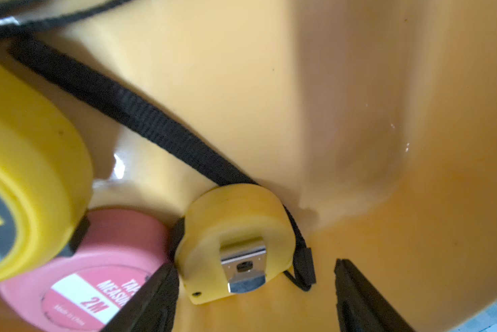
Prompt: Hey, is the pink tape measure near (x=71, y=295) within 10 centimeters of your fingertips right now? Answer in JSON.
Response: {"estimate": true}

